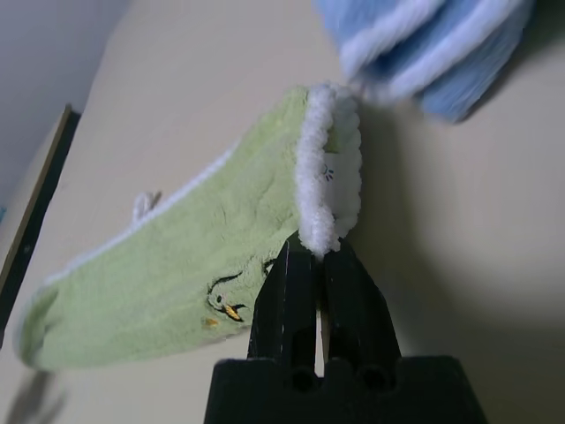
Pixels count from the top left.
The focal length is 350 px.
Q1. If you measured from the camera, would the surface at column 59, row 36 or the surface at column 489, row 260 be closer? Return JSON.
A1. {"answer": "surface at column 489, row 260"}

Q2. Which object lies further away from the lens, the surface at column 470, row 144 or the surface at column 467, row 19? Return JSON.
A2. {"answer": "surface at column 470, row 144"}

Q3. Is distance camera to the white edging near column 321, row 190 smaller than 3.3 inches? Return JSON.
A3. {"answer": false}

